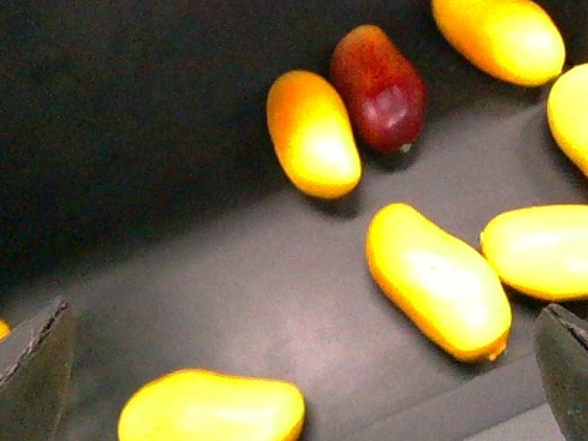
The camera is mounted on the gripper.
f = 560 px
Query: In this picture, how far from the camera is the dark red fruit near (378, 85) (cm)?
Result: Roughly 43.2 cm.
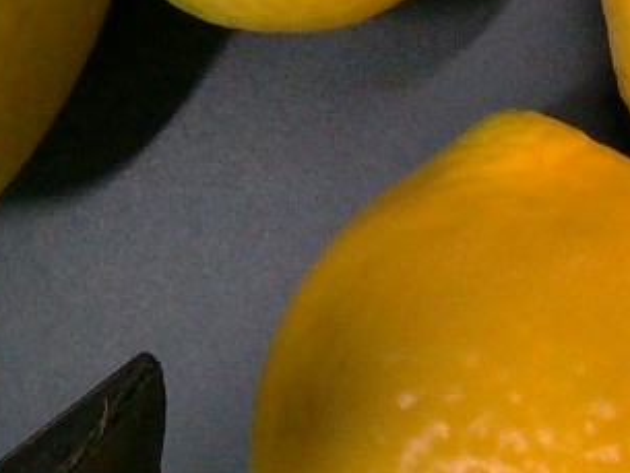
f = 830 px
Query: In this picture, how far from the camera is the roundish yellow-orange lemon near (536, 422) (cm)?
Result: Roughly 7.0 cm.
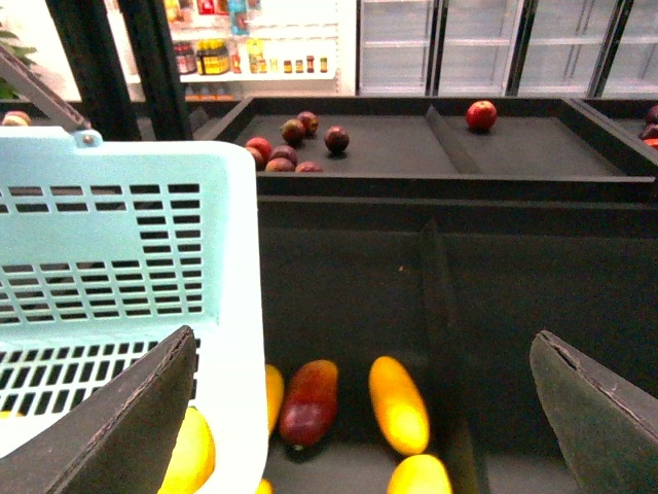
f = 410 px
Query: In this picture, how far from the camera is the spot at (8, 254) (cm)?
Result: Roughly 34.7 cm.
